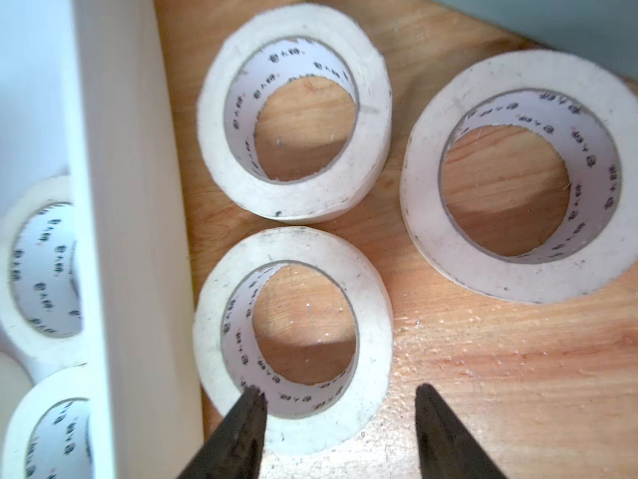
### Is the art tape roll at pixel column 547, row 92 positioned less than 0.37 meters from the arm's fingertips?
yes

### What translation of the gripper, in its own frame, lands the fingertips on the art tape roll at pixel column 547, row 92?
right 0.102 meters, up 0.085 meters, forward 0.095 meters

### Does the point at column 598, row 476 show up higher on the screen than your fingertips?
no

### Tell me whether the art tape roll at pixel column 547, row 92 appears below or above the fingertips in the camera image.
above

